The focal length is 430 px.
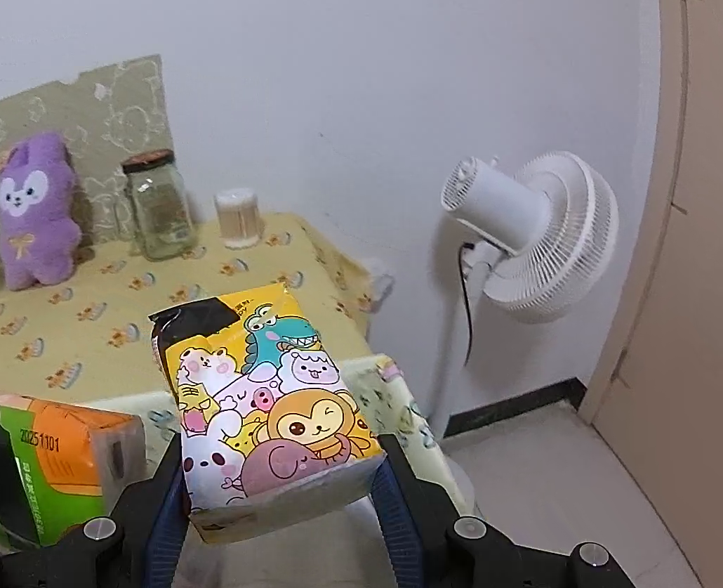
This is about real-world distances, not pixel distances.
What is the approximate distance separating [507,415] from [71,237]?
120.6 cm

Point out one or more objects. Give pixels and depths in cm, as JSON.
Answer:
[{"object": "white standing fan", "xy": [533, 238], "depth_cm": 62.2}, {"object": "yellow cartoon-animal tissue pack", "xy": [274, 408], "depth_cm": 10.4}]

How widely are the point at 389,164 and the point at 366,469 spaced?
2.192ft

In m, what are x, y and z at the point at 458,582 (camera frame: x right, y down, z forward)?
(0.020, 0.051, 0.065)

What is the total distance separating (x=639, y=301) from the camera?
38.59 inches

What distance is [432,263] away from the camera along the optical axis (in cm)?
84.1

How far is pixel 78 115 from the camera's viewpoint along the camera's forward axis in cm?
49.7

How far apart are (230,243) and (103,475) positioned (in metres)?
0.508

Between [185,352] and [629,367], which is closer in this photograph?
[185,352]

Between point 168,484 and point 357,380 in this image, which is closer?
point 168,484

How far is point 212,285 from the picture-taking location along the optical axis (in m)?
0.473

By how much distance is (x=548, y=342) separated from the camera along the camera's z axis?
110.1 cm

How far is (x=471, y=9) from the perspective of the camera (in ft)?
2.013

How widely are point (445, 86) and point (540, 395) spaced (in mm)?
950

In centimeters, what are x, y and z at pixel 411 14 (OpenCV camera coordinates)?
(10.1, -45.1, 59.3)

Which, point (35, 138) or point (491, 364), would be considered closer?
point (35, 138)

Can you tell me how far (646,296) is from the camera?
37.58 inches

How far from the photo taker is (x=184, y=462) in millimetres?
91
